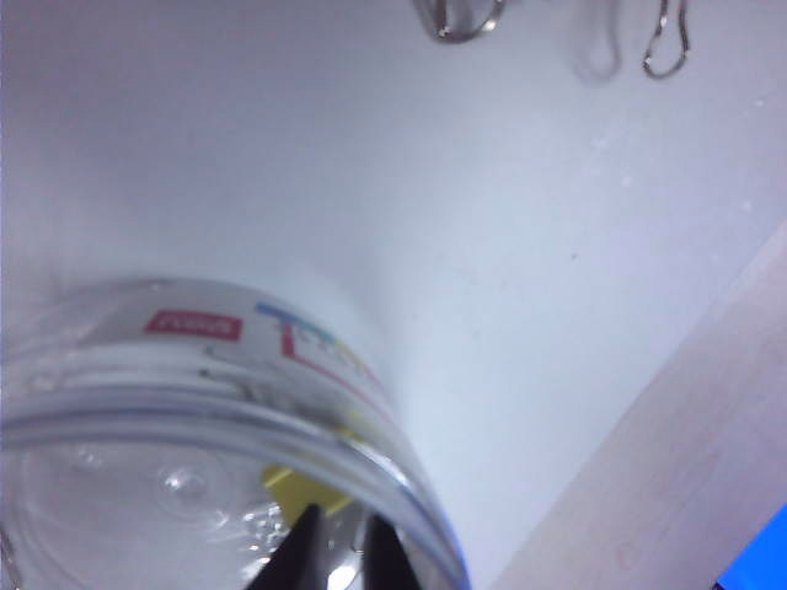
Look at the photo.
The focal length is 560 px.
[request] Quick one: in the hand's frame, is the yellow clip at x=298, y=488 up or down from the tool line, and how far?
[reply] 26 mm down
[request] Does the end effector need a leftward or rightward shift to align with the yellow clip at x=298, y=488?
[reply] left
